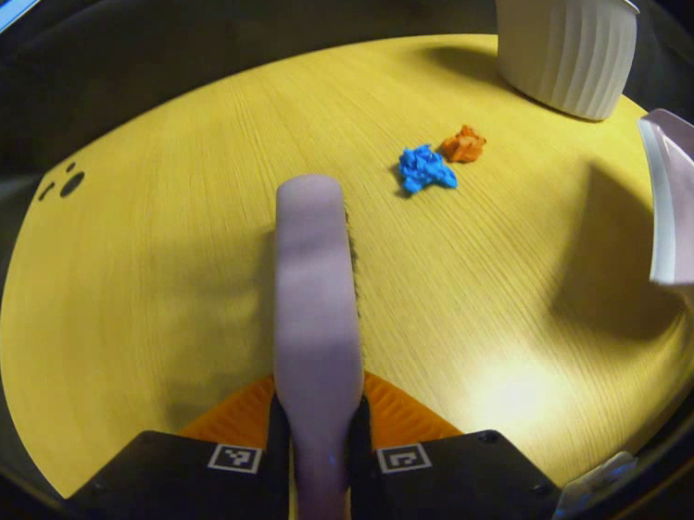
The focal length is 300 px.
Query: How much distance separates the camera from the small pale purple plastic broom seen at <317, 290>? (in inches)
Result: Roughly 4.6 inches.
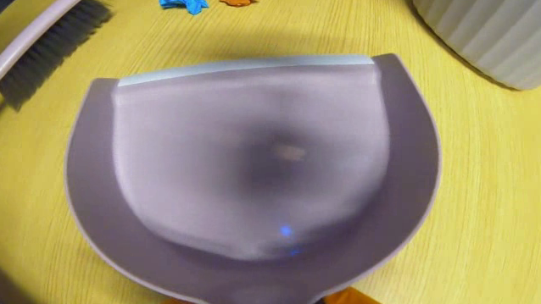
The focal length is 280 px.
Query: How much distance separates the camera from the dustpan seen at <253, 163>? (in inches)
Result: Roughly 6.4 inches.
